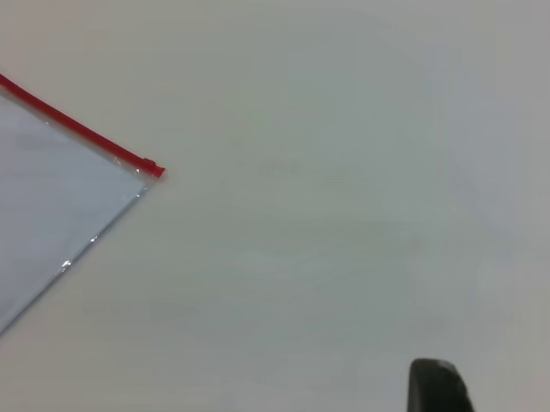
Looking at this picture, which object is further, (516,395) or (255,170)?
(255,170)

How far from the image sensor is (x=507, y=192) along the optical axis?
0.571 meters

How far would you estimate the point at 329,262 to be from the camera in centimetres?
53.1

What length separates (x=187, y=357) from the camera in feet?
1.590

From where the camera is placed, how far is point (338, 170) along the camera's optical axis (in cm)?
58.2

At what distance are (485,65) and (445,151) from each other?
0.400ft

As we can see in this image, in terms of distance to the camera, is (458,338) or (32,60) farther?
(32,60)

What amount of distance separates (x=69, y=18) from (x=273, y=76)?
22.2 cm

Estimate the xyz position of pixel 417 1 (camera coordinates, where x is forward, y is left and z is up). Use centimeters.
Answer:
(70.9, -15.2, 21.8)

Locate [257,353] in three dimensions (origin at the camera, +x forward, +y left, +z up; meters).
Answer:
(0.487, 0.013, -0.110)

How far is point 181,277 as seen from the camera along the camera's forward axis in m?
0.521

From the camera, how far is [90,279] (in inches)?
20.46

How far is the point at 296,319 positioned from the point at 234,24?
33.6 centimetres

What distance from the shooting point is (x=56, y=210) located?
1.816 feet

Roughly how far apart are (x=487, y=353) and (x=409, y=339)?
0.059 meters

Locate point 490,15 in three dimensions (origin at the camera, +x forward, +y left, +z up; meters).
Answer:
(0.699, -0.226, 0.200)

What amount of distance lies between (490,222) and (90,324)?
0.335 meters

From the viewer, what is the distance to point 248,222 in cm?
55.1

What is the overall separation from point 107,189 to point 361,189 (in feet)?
0.720

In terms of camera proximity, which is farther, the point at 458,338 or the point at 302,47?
the point at 302,47

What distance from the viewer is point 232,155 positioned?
590mm
